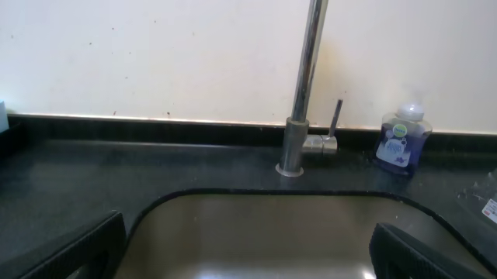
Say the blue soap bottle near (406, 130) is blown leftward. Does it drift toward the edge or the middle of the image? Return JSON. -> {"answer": "the middle"}
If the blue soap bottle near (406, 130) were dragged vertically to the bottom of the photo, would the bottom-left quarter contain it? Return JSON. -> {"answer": "no"}
